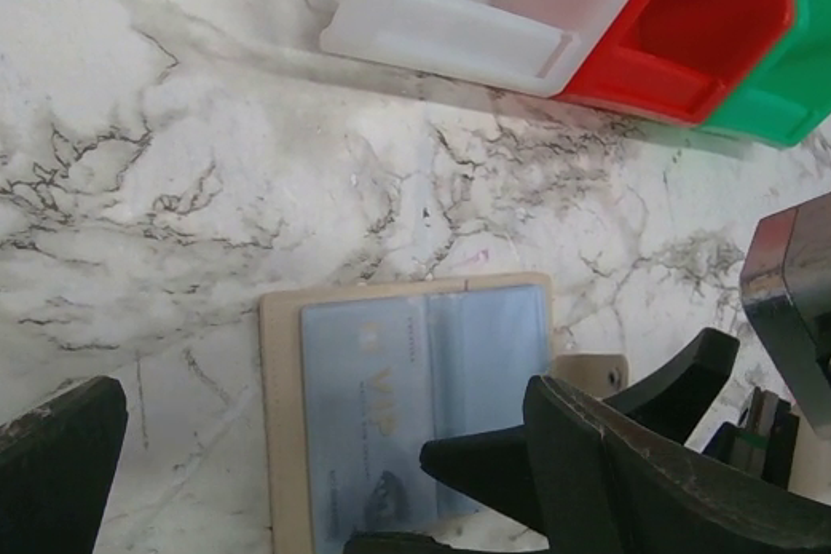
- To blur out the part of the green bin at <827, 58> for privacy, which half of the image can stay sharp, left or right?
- Left
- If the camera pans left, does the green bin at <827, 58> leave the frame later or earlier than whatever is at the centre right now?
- Earlier
